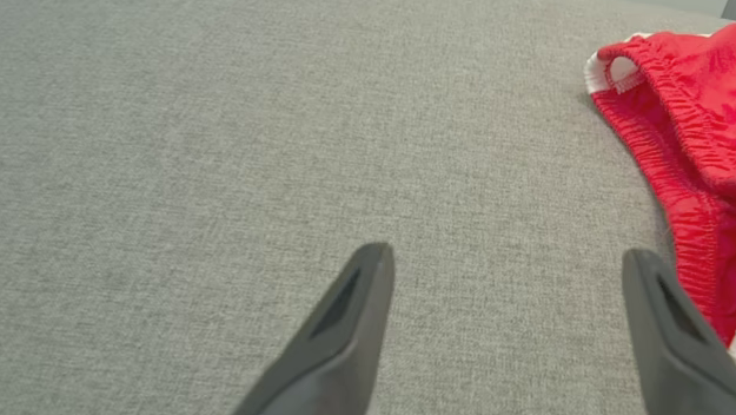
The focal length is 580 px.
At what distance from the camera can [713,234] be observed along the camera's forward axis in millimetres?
182

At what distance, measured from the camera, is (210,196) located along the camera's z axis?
219 mm

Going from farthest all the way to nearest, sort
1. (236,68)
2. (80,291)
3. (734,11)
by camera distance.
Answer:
(734,11)
(236,68)
(80,291)

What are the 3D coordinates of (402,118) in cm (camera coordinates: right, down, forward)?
(1.5, -3.8, 25.3)

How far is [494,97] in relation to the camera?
0.265 metres

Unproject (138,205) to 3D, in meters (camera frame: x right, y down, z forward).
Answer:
(-0.078, 0.000, 0.217)

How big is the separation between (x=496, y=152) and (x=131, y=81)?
0.161m

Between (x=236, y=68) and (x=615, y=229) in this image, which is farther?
(x=236, y=68)

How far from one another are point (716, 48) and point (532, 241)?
0.146m

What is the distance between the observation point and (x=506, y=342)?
17.1 cm

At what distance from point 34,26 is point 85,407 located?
0.230 m

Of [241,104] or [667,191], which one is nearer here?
[667,191]

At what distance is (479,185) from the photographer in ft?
0.723

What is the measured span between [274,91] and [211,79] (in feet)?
0.097

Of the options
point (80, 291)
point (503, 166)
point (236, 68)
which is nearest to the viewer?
point (80, 291)

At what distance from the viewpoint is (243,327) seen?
0.180m

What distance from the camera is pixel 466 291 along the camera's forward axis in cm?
18.5

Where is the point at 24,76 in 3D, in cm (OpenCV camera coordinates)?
(-14.7, -5.7, 28.2)

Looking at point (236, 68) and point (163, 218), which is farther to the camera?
point (236, 68)

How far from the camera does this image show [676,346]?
0.071m

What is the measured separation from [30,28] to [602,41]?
0.977ft

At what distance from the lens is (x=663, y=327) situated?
75mm

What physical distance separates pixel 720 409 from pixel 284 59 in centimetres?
25.9
